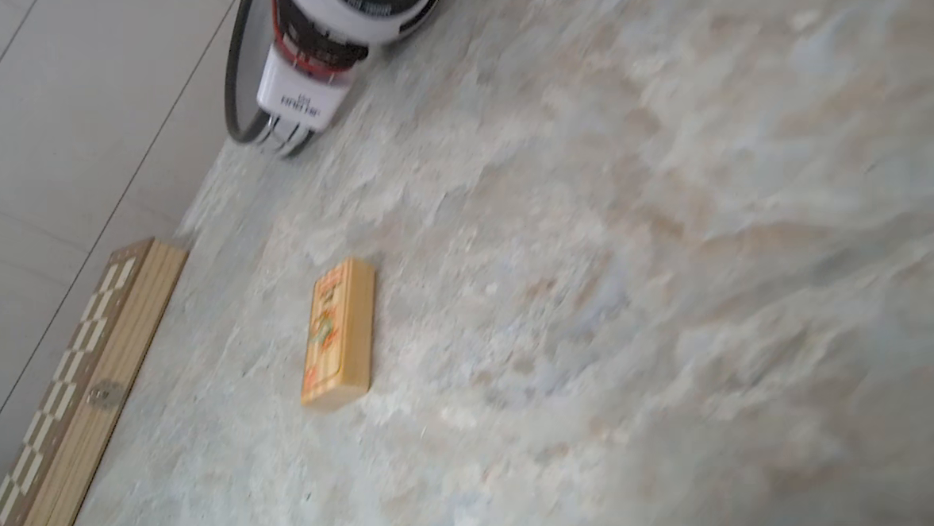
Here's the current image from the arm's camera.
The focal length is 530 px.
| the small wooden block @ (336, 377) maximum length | 6.1 cm |
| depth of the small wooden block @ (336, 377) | 21.3 cm |
